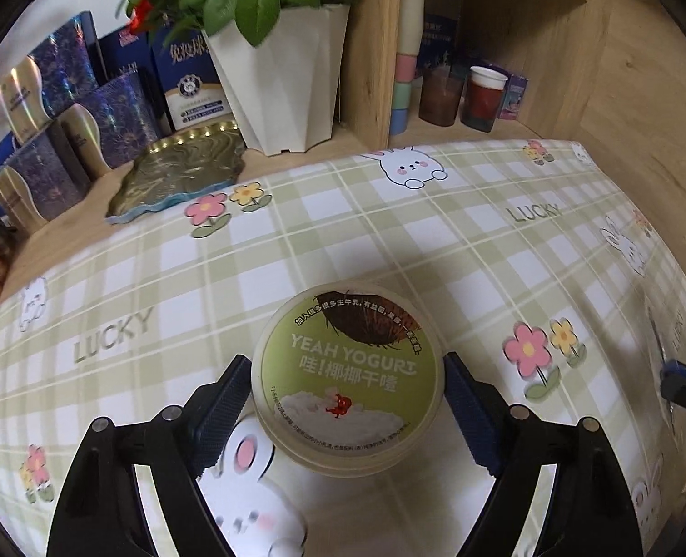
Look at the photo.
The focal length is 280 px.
(1) camera to the white flower pot near (283, 70) distance pls
Reply in plain English.
Solution: Maybe 22.3 cm.
(2) How much distance lies between the checked tablecloth near (392, 233) and the gold-edged tray near (183, 170), point to point? Reply in plain English.
Solution: roughly 30.9 cm
(3) Tell me the distance between the camera and the round yogurt cup near (349, 387). Reply in plain English.
Solution: Looks like 10.2 cm.
